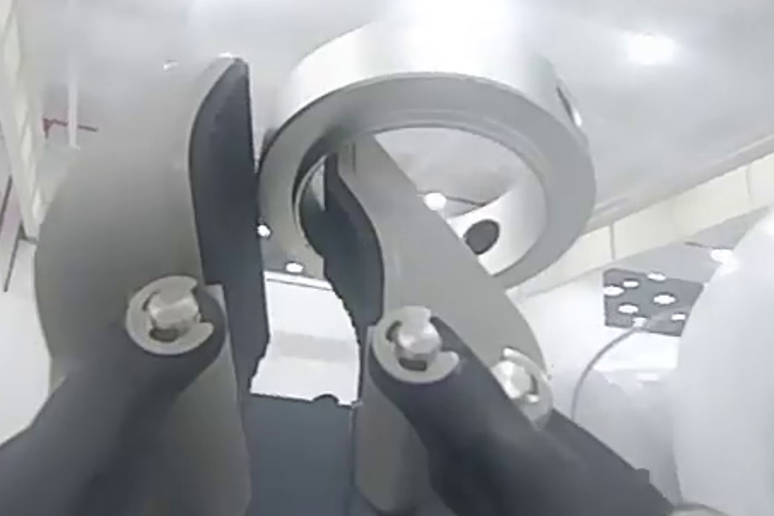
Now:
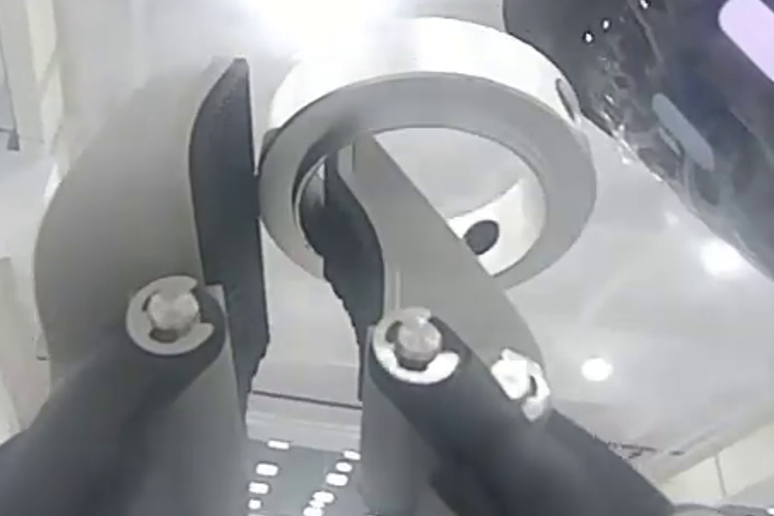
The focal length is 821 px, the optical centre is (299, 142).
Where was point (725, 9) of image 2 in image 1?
out of view
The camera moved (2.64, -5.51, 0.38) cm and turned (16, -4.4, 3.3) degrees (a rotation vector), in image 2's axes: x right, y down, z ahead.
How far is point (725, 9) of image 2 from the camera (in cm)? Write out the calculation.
Match in image 1: out of view, so can't triangulate
Depth by eye ≈ 28.7 cm
